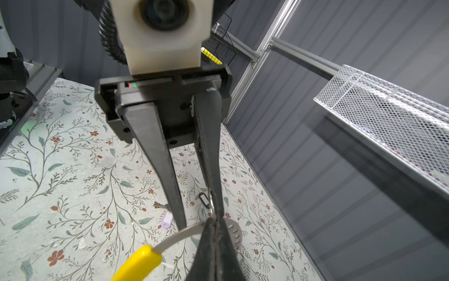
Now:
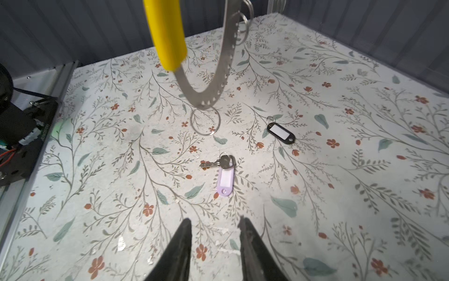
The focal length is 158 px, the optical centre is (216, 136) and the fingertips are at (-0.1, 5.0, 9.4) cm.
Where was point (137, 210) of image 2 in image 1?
[100, 222]
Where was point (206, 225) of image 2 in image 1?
[149, 244]
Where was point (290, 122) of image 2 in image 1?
[211, 196]
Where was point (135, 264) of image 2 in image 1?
[91, 260]
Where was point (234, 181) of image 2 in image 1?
[172, 221]
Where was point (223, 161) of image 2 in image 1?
[169, 206]
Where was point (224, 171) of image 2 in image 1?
[168, 212]
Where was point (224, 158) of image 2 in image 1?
[170, 204]
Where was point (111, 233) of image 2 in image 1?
[74, 234]
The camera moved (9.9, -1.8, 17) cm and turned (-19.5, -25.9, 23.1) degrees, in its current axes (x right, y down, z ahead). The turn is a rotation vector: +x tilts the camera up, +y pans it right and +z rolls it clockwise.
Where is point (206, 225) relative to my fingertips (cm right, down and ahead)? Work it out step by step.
Match in image 1: (149, 244)
Lens distortion: small, but non-square pixels can throw off triangulation
Depth by eye ≈ 19.6 cm
Right of the camera ≈ -1.2 cm
Down from the camera ≈ 10.3 cm
From the fingertips = (right, down, depth) − fingertips = (-1.2, 10.3, 19.6) − (-0.1, 5.0, 9.4) = (-1.1, 5.3, 10.2) cm
Between the fingers? no
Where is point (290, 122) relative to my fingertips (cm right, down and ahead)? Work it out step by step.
Match in image 1: (211, 196)
Lens distortion: small
Corrected for the turn = (211, 196) rotated by (19.5, 25.9, -23.1) degrees = (298, 126)
Disparity in x = 298 − 290 = 8 px, too small to triangulate
Depth by eye ≈ 27.7 cm
Right of the camera = (x − centre x) × depth / focal length = (290 − 216) × 27.7 / 158 = 13.0 cm
Down from the camera = (y − centre y) × depth / focal length = (122 − 136) × 27.7 / 158 = -2.5 cm
From the fingertips = (right, down, depth) − fingertips = (13.0, -2.5, 27.7) − (-0.1, 5.0, 9.4) = (13.1, -7.5, 18.3) cm
Between the fingers? no
